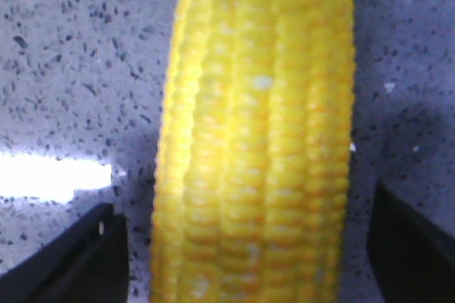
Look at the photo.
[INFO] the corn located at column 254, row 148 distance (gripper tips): 3.9 cm.
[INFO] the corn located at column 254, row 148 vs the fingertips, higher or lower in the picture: Higher.
